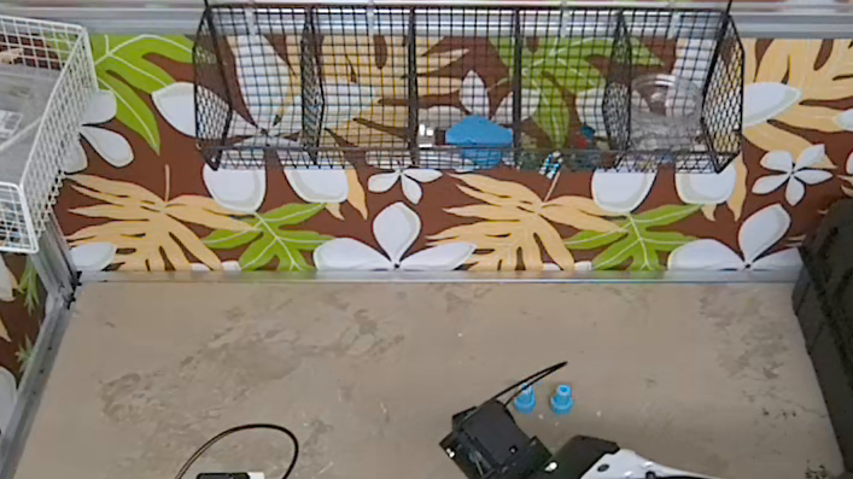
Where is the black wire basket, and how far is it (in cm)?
(418, 71), 99.0 cm
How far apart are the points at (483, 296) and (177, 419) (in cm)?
43.4
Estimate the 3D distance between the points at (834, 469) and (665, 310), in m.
0.301
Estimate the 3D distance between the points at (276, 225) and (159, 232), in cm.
16.1
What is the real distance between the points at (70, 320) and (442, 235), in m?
0.526
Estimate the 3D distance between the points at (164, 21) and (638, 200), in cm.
62.4
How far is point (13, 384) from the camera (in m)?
1.158
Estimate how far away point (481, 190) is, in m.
1.161
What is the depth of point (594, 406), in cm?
108.1
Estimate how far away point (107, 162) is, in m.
1.121
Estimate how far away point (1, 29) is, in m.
0.928
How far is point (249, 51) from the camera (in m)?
0.963
